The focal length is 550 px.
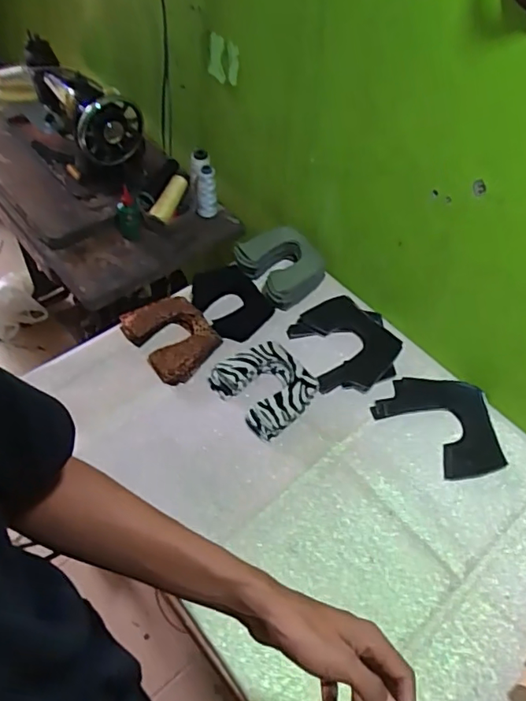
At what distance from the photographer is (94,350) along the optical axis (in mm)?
949

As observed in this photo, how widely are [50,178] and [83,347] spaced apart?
453 mm

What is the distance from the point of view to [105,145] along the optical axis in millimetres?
1065

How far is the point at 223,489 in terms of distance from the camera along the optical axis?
83.0cm

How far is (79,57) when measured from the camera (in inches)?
54.09

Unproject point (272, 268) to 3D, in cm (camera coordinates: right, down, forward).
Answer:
(1.9, -16.0, 108.8)

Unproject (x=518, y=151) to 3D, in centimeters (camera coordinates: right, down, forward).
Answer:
(32.1, -25.0, 69.6)

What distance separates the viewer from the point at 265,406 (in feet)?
2.917

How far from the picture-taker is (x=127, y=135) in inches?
42.79

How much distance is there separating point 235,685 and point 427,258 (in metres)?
0.686

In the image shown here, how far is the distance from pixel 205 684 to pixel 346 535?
2.494 ft

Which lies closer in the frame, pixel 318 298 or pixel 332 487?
pixel 332 487

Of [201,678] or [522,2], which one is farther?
[201,678]

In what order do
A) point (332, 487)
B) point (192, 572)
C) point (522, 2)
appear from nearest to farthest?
point (192, 572), point (522, 2), point (332, 487)

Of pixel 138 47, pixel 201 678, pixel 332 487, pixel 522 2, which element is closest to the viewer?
pixel 522 2

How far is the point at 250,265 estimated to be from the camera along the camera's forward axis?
105.8 cm

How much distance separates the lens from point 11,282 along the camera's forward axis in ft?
5.795

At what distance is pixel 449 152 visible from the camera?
2.558ft

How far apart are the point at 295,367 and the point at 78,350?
371 mm

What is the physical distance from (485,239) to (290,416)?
0.401 metres

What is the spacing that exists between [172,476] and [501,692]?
1.702ft

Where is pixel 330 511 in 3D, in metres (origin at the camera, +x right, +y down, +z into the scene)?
(0.100, 0.238, 0.819)

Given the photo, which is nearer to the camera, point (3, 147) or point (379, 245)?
point (379, 245)
